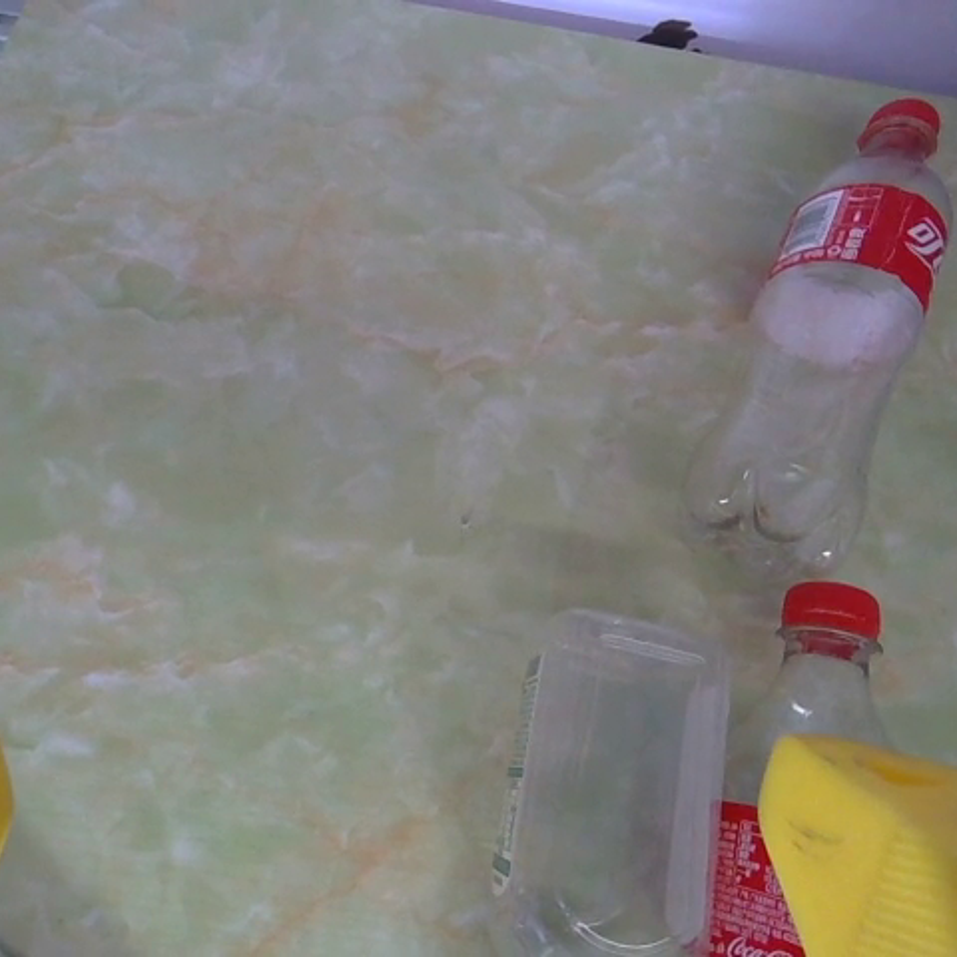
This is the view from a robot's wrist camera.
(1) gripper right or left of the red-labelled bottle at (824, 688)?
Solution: left
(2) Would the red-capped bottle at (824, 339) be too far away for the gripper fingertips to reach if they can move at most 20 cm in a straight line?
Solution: Yep.
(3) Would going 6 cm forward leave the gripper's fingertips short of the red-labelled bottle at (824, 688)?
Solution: Yep.
